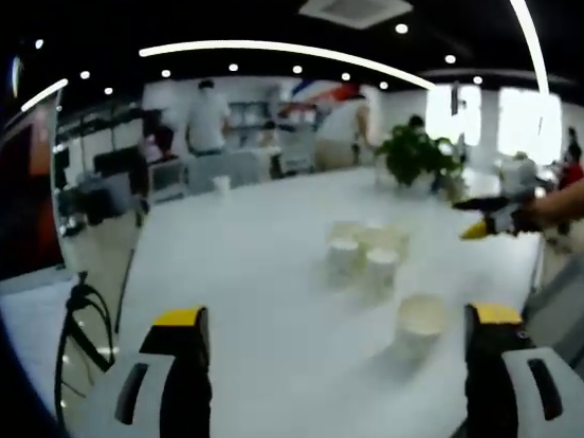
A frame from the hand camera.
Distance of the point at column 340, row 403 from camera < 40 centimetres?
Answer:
yes
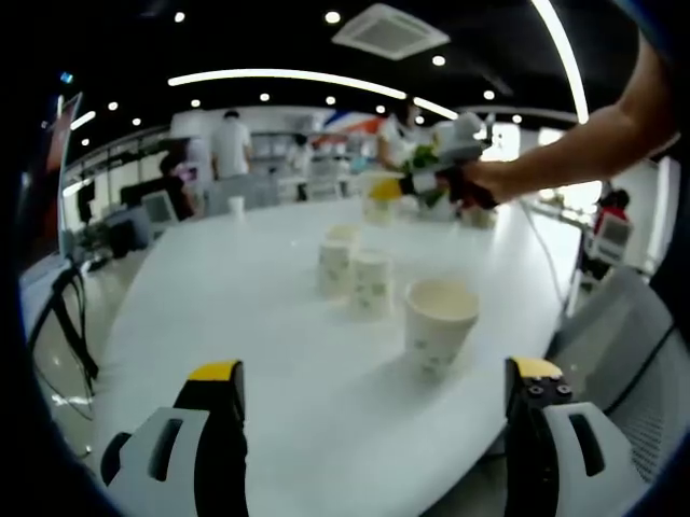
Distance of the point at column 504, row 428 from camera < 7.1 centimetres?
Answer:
no
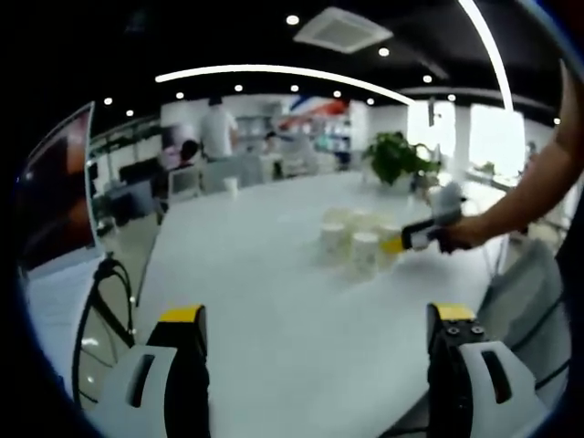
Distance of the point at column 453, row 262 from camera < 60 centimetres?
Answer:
yes
